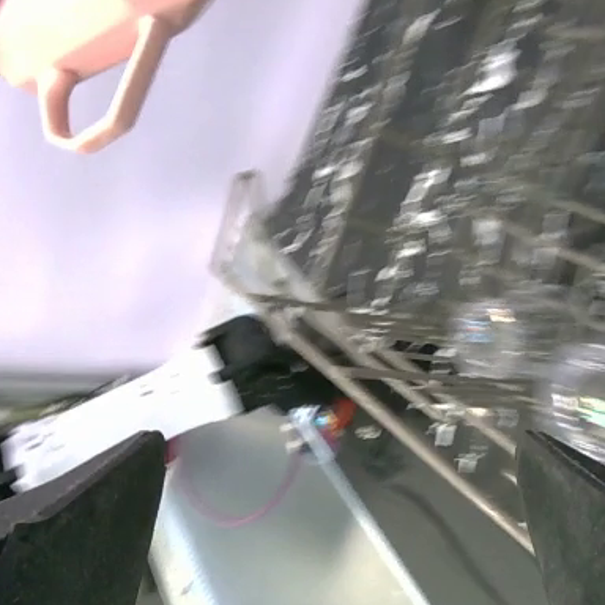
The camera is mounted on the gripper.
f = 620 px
### Quick check: fingertips to the rack at (545, 164), along the approach axis, how far? Roughly is fine. Spell it out.
Thirty-five centimetres

### Quick check: fingertips to the pink mug at (90, 22), along the approach axis, how far? Roughly is fine. Spell it out.
Twenty-one centimetres

### The pink mug at (90, 22), left or right of the fingertips, and how much? Roughly is fine. Spell it out.
Left by eleven centimetres

### Say whether the arm needs to shift left or right to align with the rack at (545, 164).
Right

